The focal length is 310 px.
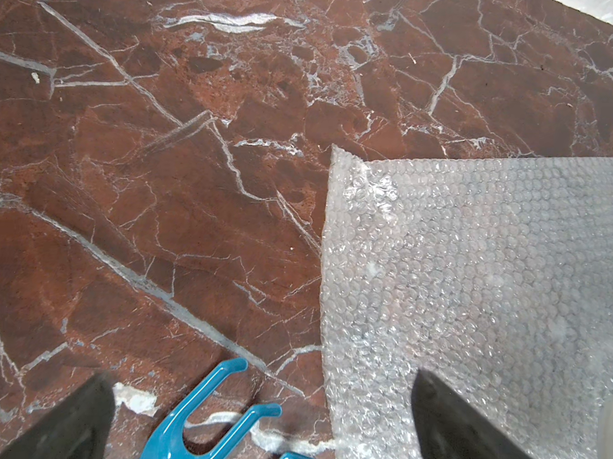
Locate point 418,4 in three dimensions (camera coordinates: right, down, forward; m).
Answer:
(0.114, -0.221, 0.333)

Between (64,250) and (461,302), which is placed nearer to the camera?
(64,250)

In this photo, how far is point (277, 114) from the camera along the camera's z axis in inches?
9.77

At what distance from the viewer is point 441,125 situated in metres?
0.305

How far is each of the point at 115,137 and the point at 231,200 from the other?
93 mm

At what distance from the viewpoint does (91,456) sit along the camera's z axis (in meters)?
0.080

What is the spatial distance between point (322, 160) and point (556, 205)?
235 mm

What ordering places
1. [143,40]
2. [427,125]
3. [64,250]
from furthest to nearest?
[427,125] → [143,40] → [64,250]

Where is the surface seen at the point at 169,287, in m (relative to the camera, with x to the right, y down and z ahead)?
(-0.091, 0.036, 0.192)

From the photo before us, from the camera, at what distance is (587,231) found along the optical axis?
33.4 cm

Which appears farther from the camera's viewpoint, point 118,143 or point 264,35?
point 264,35

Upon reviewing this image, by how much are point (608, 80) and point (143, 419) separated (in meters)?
0.565

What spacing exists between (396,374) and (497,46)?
0.338 meters

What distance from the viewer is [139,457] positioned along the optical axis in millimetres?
169

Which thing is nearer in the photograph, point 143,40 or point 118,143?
point 118,143

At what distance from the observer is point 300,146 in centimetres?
25.0

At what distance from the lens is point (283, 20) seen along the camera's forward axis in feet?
0.889

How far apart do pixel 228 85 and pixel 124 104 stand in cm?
8.2

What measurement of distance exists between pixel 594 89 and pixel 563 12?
10.0cm

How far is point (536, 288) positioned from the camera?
0.978ft

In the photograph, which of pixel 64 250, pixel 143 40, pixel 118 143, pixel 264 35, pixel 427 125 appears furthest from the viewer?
pixel 427 125

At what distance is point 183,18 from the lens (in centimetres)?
23.7

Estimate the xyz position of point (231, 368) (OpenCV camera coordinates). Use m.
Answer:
(-0.049, 0.082, 0.194)
